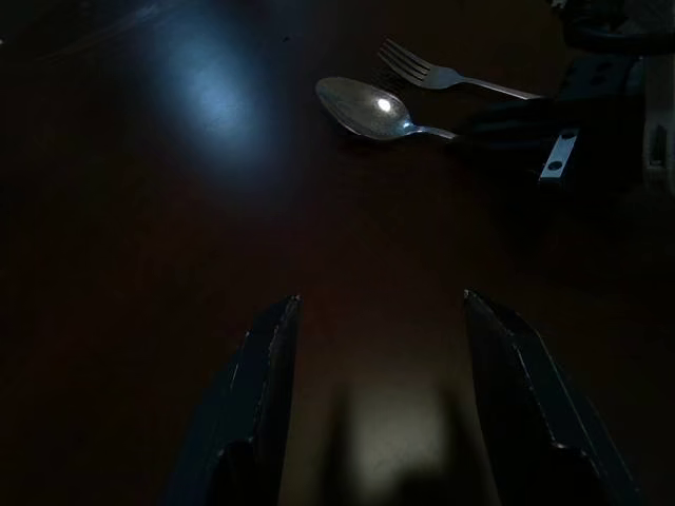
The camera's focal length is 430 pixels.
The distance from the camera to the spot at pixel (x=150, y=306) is 9 in.
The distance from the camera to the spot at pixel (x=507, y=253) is 8 in.
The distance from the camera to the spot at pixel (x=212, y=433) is 3 in.
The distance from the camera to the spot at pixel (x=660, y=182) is 7 in.
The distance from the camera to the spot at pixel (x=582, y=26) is 6 in.
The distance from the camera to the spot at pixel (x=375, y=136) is 10 in.
